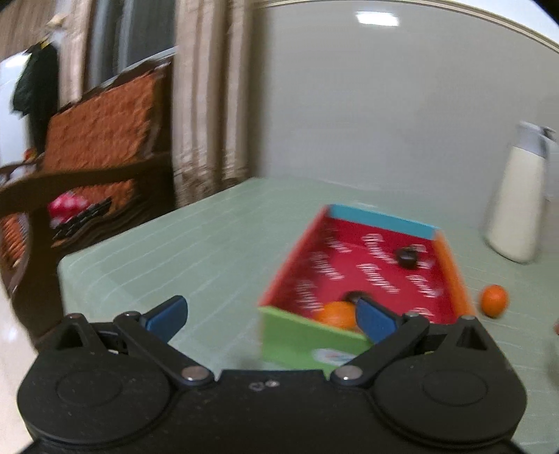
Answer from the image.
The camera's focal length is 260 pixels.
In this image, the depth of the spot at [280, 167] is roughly 70 centimeters.
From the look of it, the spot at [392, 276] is 30 centimeters from the camera.
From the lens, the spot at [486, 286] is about 28 centimeters away.
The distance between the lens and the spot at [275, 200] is 54 centimeters.
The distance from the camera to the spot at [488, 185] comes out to 44 centimeters.
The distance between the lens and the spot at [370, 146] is 57 centimeters.
